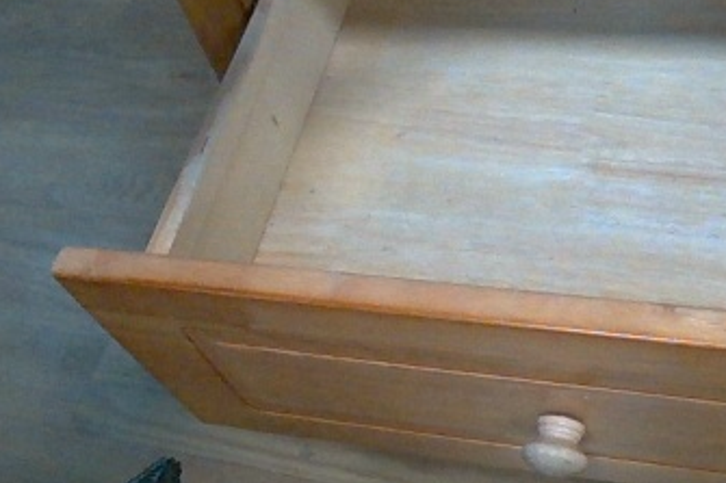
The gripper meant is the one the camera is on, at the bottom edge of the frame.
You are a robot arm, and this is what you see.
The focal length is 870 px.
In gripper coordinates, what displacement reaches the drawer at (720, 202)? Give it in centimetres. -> Right 11.8 centimetres, down 9.8 centimetres, forward 29.4 centimetres
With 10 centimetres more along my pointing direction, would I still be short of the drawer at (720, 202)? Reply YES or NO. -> YES
